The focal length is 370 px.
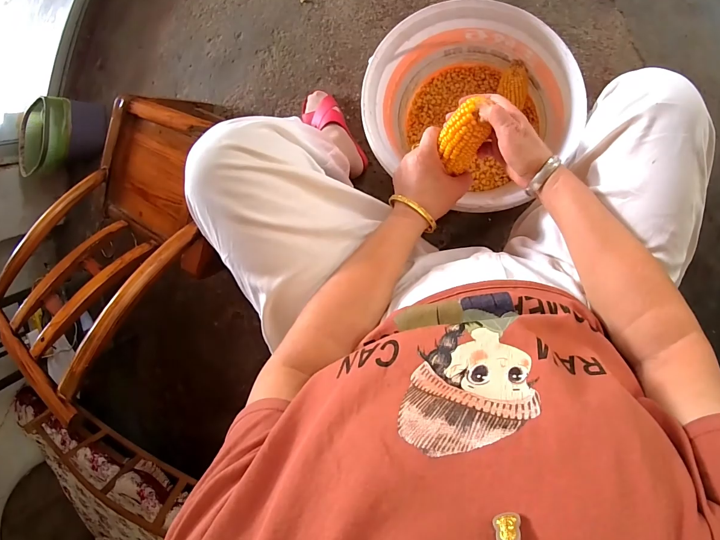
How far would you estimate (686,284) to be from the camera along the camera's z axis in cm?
69.1

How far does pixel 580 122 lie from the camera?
0.41 metres

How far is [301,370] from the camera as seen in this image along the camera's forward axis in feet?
1.12

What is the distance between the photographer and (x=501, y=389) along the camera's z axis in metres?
0.22

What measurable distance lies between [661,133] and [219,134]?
0.48m

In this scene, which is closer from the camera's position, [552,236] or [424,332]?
[424,332]

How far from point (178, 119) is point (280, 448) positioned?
601 mm

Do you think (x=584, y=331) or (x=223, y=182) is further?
(x=223, y=182)

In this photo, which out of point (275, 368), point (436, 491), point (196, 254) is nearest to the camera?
point (436, 491)

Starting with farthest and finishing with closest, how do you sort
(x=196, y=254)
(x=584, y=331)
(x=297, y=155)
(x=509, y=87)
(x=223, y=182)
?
(x=196, y=254) > (x=509, y=87) > (x=297, y=155) > (x=223, y=182) > (x=584, y=331)

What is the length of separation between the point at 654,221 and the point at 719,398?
19.5 cm

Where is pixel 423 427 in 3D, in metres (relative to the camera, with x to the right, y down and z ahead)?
(0.036, 0.094, 0.206)

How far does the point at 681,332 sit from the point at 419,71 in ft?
1.96

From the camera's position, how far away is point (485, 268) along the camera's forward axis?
14.35 inches

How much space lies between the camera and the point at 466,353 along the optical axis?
25.8 centimetres

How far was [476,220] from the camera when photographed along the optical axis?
31.46 inches

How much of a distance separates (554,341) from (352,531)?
20.4 cm

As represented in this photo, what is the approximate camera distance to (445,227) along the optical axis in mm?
827

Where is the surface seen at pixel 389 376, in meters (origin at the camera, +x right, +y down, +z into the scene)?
(0.021, 0.077, 0.262)

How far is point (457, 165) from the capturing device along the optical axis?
1.355 ft

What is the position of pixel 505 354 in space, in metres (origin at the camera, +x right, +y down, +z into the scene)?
(0.103, 0.060, 0.247)

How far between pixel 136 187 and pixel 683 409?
89.5 centimetres

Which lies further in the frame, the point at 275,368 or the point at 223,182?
the point at 223,182
